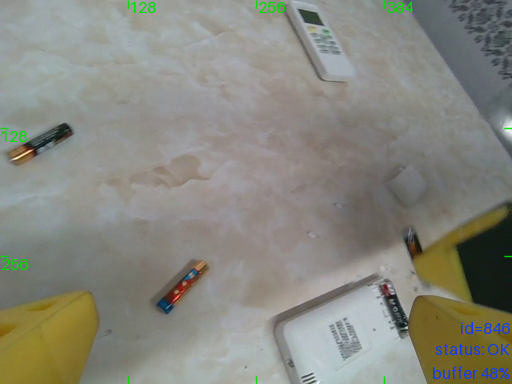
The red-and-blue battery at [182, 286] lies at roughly 8 in from the camera.
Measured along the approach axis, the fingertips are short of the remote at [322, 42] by 15 in.
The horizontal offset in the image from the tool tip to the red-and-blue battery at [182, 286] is 2 in to the left.
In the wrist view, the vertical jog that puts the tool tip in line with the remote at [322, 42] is 3 in up.
